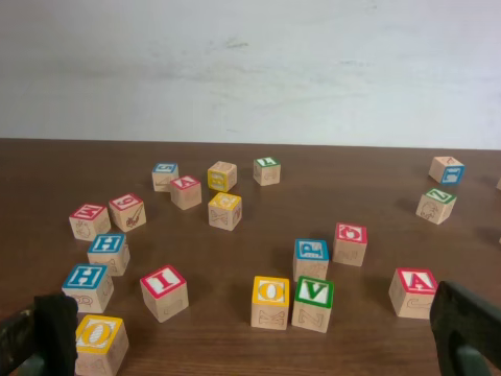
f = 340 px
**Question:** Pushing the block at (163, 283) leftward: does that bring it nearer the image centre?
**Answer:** no

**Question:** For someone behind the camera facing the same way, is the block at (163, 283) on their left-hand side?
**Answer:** yes

